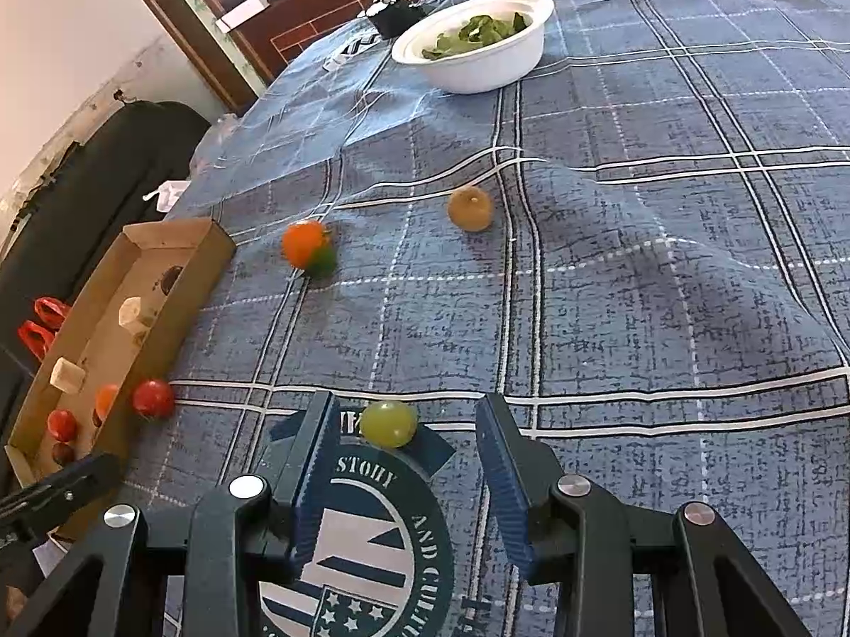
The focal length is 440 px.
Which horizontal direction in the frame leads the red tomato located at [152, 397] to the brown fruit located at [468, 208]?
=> Right
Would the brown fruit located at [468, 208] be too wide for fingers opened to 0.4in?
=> Yes
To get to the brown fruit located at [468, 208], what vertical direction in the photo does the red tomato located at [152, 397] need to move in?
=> Up
